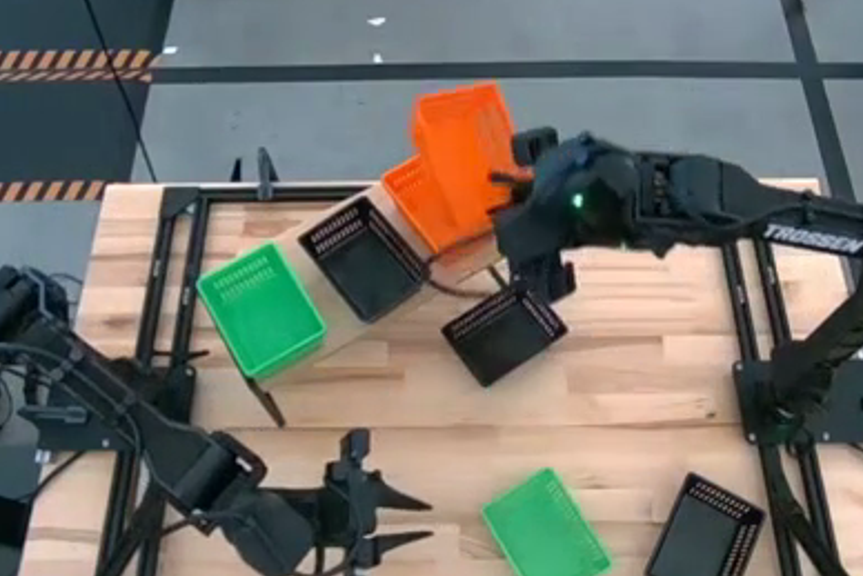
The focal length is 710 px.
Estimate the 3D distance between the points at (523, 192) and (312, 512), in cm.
38.2
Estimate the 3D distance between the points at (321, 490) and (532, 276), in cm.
29.4
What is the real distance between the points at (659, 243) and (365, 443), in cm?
35.5
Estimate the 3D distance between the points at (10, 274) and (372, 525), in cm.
42.2
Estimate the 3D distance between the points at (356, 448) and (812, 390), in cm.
58.6
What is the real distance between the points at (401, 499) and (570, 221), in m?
0.335
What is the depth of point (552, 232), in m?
0.693
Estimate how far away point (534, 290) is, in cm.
74.9
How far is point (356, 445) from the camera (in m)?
0.729
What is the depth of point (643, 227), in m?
0.615
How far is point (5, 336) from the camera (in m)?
0.675
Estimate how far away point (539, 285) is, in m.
0.743
